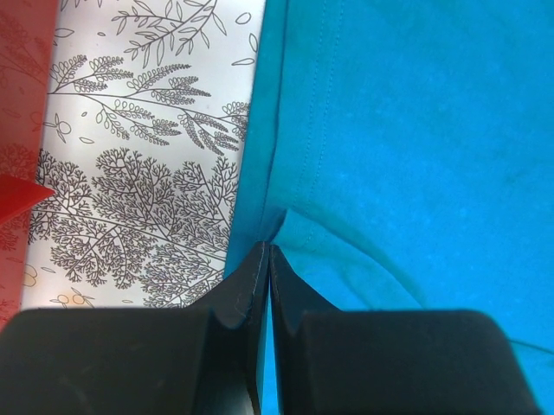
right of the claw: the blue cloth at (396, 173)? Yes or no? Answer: yes
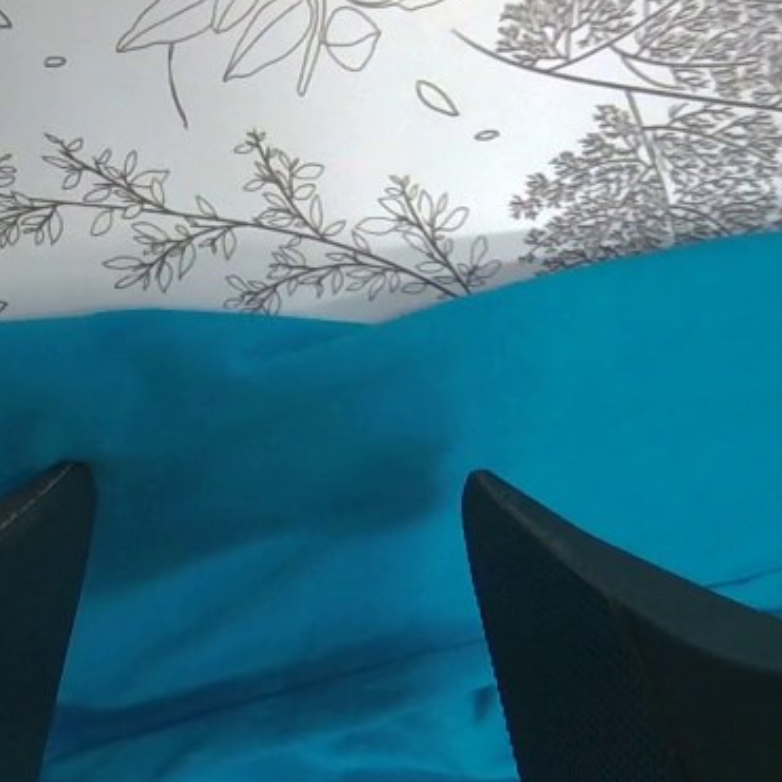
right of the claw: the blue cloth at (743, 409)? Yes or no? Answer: yes
